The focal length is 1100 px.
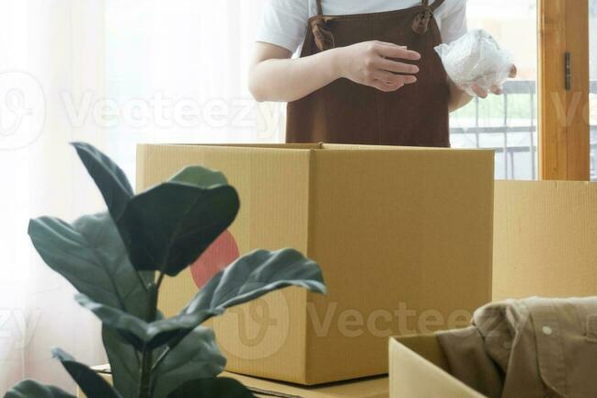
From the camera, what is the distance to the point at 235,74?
298cm

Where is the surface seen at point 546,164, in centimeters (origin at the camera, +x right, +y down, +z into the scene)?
(82, -11, 361)

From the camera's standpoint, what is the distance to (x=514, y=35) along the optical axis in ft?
11.7

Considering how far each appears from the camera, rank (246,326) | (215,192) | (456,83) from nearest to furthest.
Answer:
(215,192), (246,326), (456,83)

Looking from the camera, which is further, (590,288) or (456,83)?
(456,83)

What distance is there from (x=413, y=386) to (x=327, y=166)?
41cm

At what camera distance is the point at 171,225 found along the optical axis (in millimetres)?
942

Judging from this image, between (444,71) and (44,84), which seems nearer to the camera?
(444,71)

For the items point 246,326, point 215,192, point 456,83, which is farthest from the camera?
point 456,83

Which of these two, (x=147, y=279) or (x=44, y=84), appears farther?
(x=44, y=84)

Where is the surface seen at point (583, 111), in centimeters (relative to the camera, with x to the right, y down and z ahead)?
(96, -29, 368)

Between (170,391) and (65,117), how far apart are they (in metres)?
1.88

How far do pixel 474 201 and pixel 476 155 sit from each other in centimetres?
6

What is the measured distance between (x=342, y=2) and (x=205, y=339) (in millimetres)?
1071

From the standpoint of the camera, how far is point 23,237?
2.79m

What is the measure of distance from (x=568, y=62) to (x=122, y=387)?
9.41 ft

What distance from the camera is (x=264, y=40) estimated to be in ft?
6.70

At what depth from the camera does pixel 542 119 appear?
360 cm

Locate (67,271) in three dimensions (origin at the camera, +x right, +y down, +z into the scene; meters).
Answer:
(-0.20, 0.06, 0.99)

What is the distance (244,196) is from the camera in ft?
4.30

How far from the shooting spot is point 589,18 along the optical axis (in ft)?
12.1

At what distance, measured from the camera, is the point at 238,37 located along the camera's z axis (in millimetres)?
2981

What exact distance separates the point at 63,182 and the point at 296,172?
167 cm
